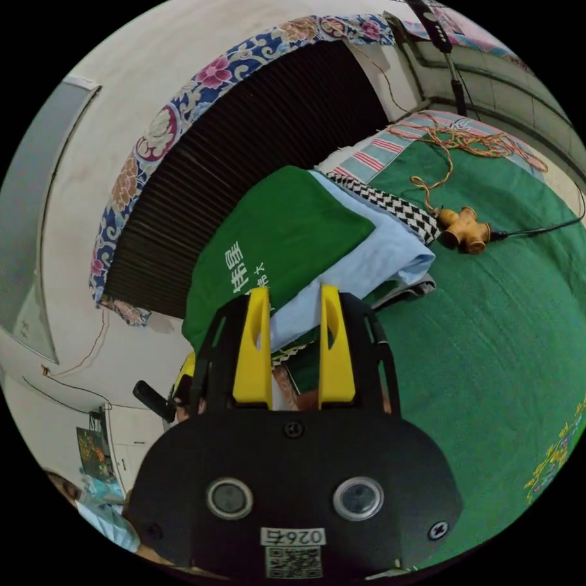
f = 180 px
point (261, 161) depth (from camera)	618 mm
more remote of point (456, 301) and point (371, 441)	Point (456, 301)
which nearer point (317, 140) vs point (199, 281)	Point (199, 281)
point (296, 388) camera range	445 mm
line length point (371, 441) to point (231, 221)	517 mm
